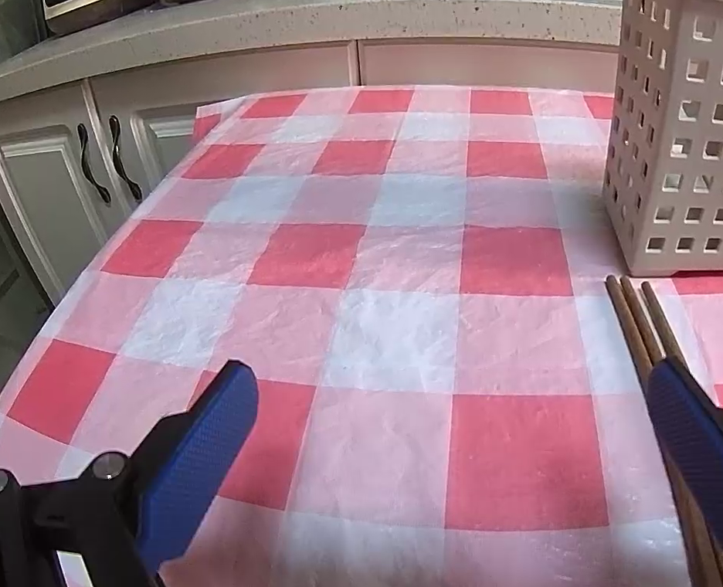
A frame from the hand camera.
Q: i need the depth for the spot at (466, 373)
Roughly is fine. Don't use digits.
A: Nineteen centimetres
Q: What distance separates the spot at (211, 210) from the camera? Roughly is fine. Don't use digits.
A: Thirty-two centimetres
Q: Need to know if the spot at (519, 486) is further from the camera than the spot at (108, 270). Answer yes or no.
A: No
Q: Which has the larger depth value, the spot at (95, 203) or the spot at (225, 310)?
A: The spot at (95, 203)
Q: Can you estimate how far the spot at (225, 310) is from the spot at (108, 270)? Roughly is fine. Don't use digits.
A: Eleven centimetres
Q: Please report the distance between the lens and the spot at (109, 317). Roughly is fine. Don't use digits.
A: Twenty-five centimetres
